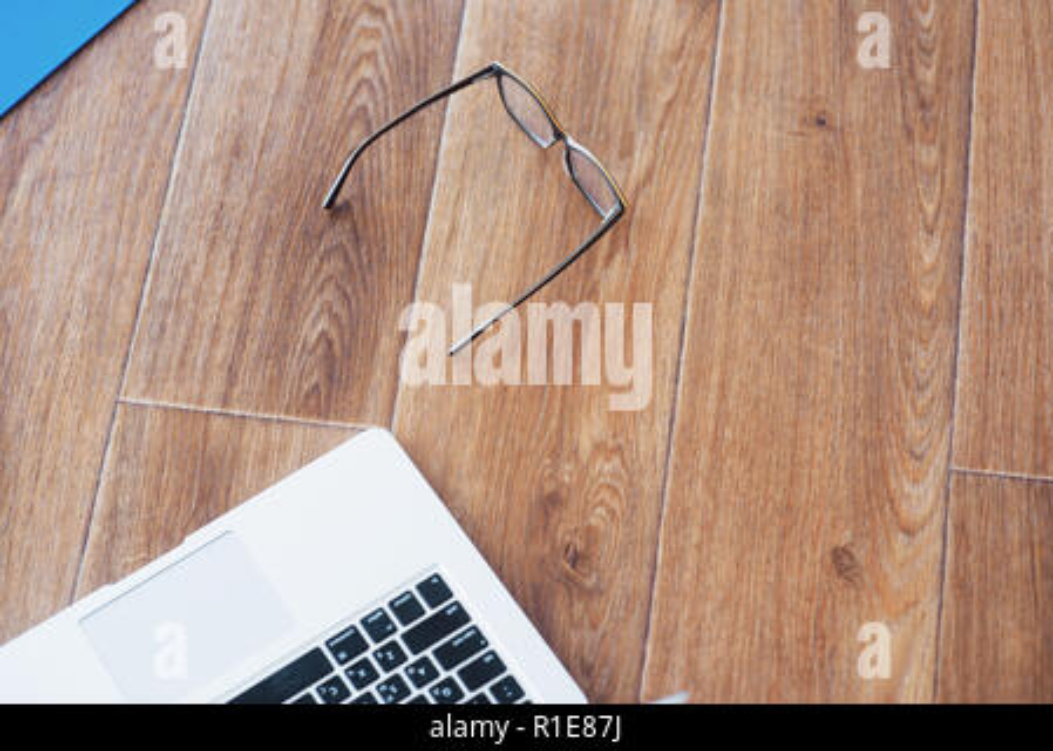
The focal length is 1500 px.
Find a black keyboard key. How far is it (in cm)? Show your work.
Position in the image: (287, 679)
Edges: (231, 702), (327, 660)
Size in the image = √((327 − 231)² + (702 − 660)²) = 105 px
True size ≈ 6.2 cm
Distance = focal length × true size ÷ size in the image = 1500 × 6.2 ÷ 105 = 88.6 cm
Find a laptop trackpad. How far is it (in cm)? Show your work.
Position in the image: (188, 623)
Edges: (104, 662), (268, 583)
Size in the image = √((268 − 104)² + (662 − 583)²) = 182 px
True size ≈ 11.0 cm
Distance = focal length × true size ÷ size in the image = 1500 × 11.0 ÷ 182 = 90.7 cm
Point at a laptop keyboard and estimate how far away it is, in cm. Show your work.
Position in the image: (397, 658)
Edges: (231, 702), (491, 646)
Size in the image = √((491 − 231)² + (702 − 646)²) = 266 px
True size ≈ 15.8 cm
Distance = focal length × true size ÷ size in the image = 1500 × 15.8 ÷ 266 = 89.1 cm
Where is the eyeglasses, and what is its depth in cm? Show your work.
Position in the image: (542, 137)
Edges: (423, 99), (608, 228)
Size in the image = √((608 − 423)² + (228 − 99)²) = 226 px
True size ≈ 14.9 cm
Distance = focal length × true size ÷ size in the image = 1500 × 14.9 ÷ 226 = 98.9 cm
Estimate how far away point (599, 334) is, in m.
0.966
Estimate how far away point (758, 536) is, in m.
0.945
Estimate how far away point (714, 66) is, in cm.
100.1
